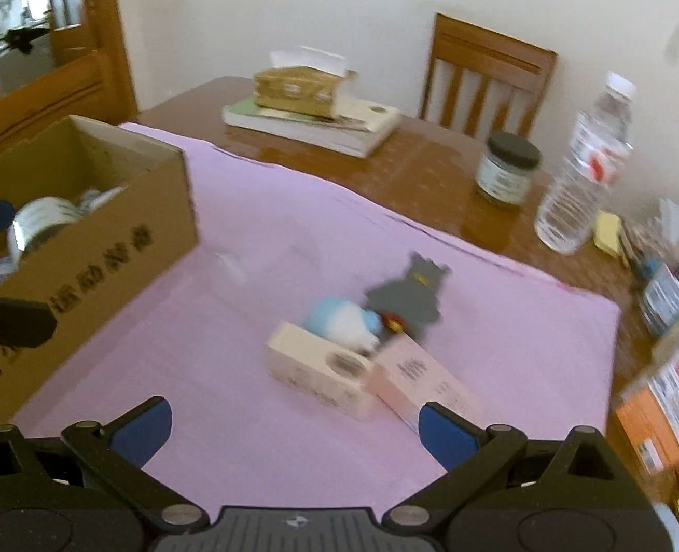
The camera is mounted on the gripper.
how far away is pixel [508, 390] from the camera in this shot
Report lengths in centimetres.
Somewhere near 28.3 centimetres.
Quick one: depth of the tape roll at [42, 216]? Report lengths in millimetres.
Looks like 261 millimetres.
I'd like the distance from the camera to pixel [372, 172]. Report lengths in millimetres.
Estimated at 485 millimetres.
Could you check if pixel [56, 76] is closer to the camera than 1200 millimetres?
Yes.
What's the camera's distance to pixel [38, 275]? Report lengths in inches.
About 8.2 inches.
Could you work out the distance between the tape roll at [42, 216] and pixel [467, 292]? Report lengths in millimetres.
Estimated: 391 millimetres.
